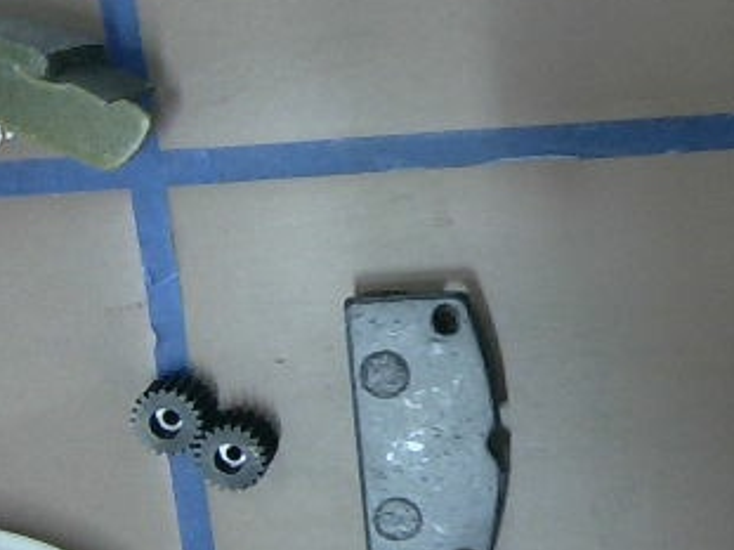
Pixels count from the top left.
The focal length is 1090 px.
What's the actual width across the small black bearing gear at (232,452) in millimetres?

About 23 mm

